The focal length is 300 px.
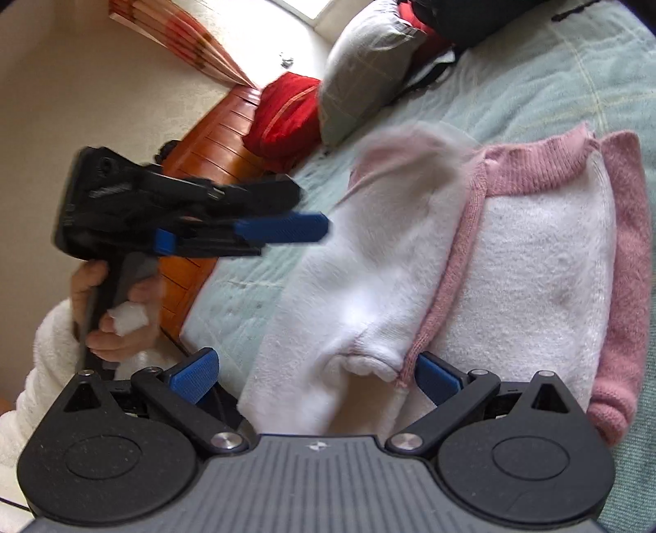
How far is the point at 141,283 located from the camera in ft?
0.64

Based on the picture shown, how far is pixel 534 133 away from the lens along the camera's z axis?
0.18 meters

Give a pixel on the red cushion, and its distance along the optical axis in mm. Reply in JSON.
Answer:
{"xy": [286, 110], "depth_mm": 1182}

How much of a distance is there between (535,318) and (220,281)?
3.239 feet

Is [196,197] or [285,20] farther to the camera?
[285,20]

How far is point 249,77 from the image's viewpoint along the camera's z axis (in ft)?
5.47

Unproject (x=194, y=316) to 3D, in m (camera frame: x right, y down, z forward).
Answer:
(-0.466, 0.130, 1.089)

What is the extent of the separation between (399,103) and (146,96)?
1.65 m

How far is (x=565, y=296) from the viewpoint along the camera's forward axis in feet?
0.35

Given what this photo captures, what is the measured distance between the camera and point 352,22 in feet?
2.53

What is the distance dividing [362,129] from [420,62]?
0.772 ft

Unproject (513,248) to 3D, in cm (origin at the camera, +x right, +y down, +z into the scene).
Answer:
(10.7, -1.8, 14.1)

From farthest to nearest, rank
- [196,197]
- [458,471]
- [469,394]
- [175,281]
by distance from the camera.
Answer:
[175,281] → [196,197] → [469,394] → [458,471]

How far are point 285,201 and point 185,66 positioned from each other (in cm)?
211.3

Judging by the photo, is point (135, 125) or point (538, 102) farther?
point (135, 125)

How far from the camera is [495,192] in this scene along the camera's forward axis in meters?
0.17

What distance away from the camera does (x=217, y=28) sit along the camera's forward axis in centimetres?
161.6

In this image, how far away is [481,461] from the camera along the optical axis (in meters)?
0.05

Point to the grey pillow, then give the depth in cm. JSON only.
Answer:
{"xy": [369, 66], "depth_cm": 59.7}
